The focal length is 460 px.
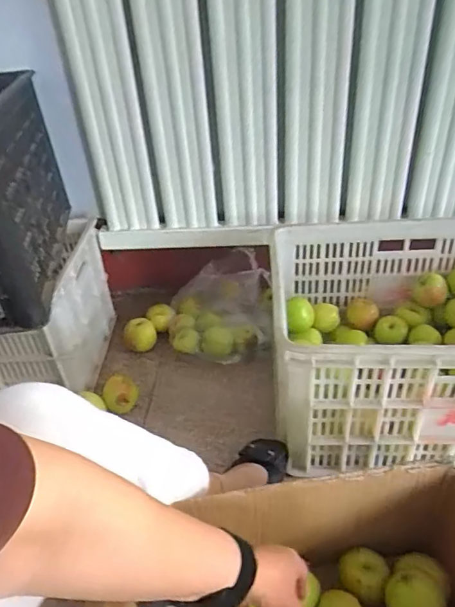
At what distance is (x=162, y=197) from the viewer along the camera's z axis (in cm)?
110.8

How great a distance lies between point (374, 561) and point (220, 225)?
740mm

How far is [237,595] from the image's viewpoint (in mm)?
388

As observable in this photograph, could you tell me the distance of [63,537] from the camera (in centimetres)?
27.6

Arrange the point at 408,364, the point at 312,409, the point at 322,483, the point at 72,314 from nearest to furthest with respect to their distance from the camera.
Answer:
the point at 322,483 < the point at 408,364 < the point at 312,409 < the point at 72,314

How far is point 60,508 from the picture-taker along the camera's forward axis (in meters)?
0.27

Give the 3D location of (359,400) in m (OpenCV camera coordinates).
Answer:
(0.192, 0.141, 0.664)

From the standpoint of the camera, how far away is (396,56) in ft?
3.55

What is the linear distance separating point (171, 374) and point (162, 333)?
0.11 meters

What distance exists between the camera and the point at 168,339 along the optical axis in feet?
3.47

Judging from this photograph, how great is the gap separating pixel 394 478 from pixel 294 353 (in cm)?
19.0

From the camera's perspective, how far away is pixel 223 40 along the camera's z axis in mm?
1166

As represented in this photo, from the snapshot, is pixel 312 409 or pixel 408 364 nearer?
pixel 408 364

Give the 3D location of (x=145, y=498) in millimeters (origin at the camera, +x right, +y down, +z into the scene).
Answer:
(-58, 138, 324)

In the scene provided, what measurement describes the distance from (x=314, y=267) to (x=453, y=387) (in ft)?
1.26

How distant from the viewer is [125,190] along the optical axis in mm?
1091

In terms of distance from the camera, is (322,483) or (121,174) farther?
(121,174)

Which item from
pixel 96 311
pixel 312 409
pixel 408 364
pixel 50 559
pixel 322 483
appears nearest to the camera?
pixel 50 559

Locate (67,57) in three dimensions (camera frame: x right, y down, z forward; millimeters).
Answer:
(-351, -541, 1005)

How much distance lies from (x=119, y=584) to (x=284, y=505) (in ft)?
0.88

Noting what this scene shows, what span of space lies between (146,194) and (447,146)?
75.6cm

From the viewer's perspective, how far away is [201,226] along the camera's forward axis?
1.09m

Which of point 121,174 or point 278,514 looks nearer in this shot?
point 278,514
